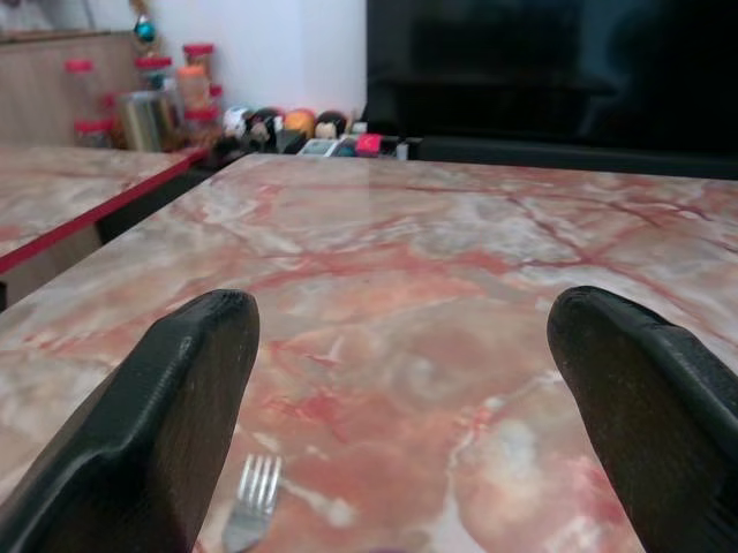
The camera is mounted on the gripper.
Q1. Report the depth difference of the spot at pixel (702,333) with respect to the fork located at (249,506). Answer in millimetres.
A1. 132mm

Q2. Report the depth difference of the spot at pixel (269,448) with respect to the spot at pixel (573,537). Answer in millimetres.
A2. 53mm

Q3. Report the depth difference of the spot at pixel (328,120) with respect to the spot at pixel (319,229). Answer in millimetres.
A3. 858mm

